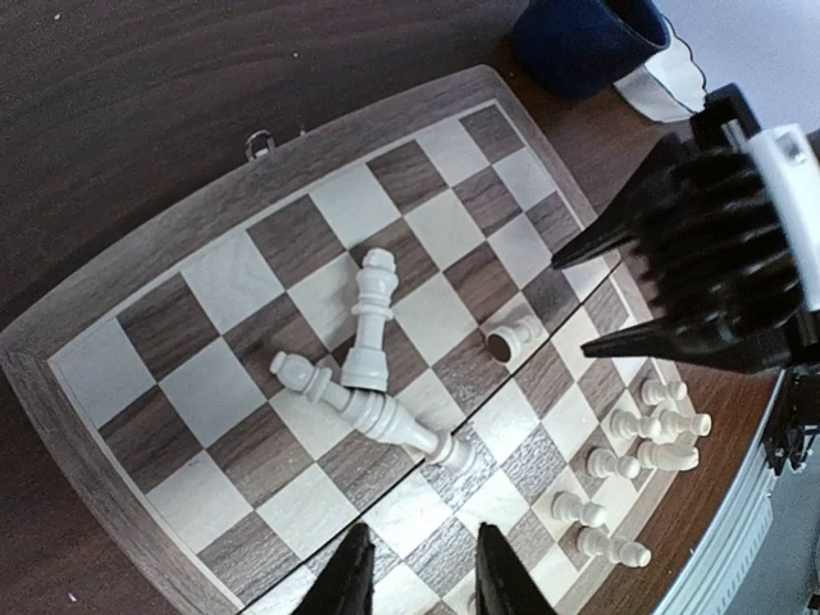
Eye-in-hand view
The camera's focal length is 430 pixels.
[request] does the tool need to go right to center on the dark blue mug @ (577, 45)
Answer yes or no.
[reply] yes
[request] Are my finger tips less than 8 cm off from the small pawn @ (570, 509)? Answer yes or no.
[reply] no
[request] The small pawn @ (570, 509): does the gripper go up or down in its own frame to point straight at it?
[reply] down
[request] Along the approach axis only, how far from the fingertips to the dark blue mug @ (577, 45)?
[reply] about 21.8 cm
